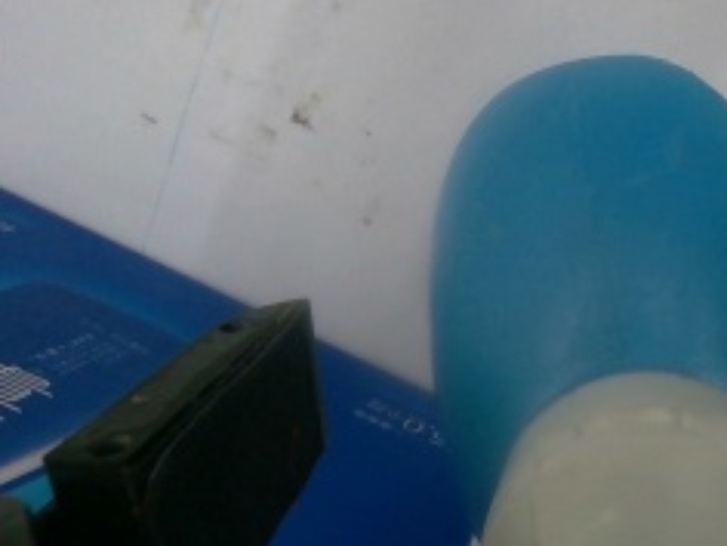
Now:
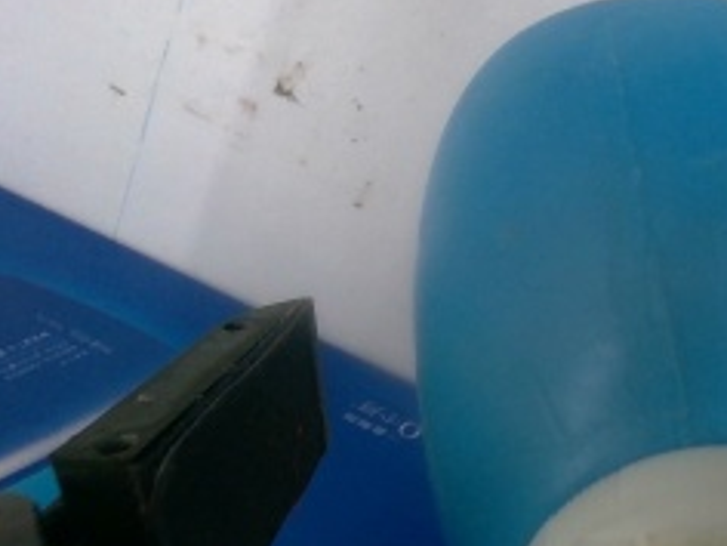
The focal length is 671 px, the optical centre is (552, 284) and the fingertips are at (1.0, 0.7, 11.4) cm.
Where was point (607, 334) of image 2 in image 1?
[567, 301]
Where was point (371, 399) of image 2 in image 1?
[376, 397]
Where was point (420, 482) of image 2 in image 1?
[425, 472]
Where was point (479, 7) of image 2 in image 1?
[476, 45]
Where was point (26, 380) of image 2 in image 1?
[77, 375]
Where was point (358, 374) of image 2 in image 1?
[363, 376]
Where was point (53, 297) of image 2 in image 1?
[95, 304]
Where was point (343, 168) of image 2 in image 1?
[353, 188]
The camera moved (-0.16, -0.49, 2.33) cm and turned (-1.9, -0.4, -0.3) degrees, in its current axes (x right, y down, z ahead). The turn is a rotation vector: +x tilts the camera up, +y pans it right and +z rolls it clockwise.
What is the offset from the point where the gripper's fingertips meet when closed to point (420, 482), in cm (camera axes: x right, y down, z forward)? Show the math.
Same point in image 1: (425, 472)
Lens distortion: small
Corrected for the turn = (425, 472) rotated by (1.9, 0.4, 0.3) degrees = (430, 447)
Disparity in y = 447 − 482 = -35 px
Pixels from centre = 447 − 284 = 163 px
Depth = (focal length × move down − pixels from centre × move ahead) ÷ disparity = (671 × (-0.49) − 163 × 2.33) ÷ (-35) = (-328.79 − 379.79) ÷ (-35) = -708.58 ÷ (-35) = 20.2 cm
Right of the camera = (x − centre x) × depth ÷ focal length = (420 − 552) × 20.2 ÷ 671 = -4.0 cm
Down from the camera = (y − centre y) × depth ÷ focal length = (482 − 284) × 20.2 ÷ 671 = 6.0 cm
Offset = (right, down, depth) − fingertips = (-4.0, 6.0, 20.2) − (1.0, 0.7, 11.4) = (-5.0, 5.3, 8.8) cm
If I closed now, would that point be between the fingertips? no
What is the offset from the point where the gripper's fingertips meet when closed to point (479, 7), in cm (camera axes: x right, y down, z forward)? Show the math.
Same point in image 1: (476, 45)
Lens distortion: small, but the point shifts too little to triangulate reliably
Estimated depth ≈ 21.4 cm
Right of the camera = (x − centre x) × depth ÷ focal length = (479 − 552) × 21.4 ÷ 671 = -2.3 cm
Down from the camera = (y − centre y) × depth ÷ focal length = (7 − 284) × 21.4 ÷ 671 = -8.8 cm
Offset = (right, down, depth) − fingertips = (-2.3, -8.8, 21.4) − (1.0, 0.7, 11.4) = (-3.3, -9.5, 10.0) cm
If I closed now, would that point be between the fingertips? no
